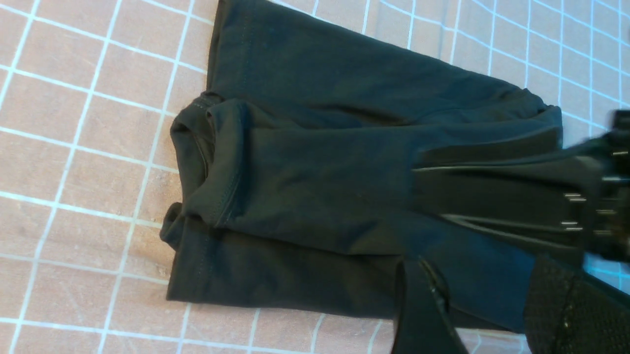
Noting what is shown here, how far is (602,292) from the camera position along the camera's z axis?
9.8 cm

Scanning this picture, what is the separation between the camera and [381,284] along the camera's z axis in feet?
1.117

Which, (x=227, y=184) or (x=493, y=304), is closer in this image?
(x=227, y=184)

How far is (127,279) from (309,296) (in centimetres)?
12.3

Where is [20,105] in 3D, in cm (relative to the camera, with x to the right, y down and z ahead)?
(-19.2, -5.0, 29.0)

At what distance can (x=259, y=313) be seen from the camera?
1.061 ft

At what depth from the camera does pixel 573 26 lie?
1.682ft

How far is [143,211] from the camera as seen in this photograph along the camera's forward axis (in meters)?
0.306

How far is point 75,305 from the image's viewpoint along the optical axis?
282 mm

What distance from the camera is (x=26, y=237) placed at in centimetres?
27.8

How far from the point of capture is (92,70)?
1.016ft

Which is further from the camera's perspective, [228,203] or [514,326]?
[514,326]

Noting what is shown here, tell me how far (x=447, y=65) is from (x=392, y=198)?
150mm

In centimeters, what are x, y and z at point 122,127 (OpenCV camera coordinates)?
(-13.5, -3.9, 31.1)

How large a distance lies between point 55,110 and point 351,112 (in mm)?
215

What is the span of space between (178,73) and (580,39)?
45.3 cm

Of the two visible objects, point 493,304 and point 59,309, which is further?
point 493,304

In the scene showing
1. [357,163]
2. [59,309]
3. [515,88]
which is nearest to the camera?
[59,309]

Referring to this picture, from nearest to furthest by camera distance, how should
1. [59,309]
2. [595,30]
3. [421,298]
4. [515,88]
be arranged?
[421,298] → [59,309] → [515,88] → [595,30]

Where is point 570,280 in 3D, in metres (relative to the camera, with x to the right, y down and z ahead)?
(0.058, 0.023, 0.102)

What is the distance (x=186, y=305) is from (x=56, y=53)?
7.60 inches

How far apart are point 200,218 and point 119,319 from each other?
83 millimetres

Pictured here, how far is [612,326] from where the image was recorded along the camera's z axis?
3.53 inches
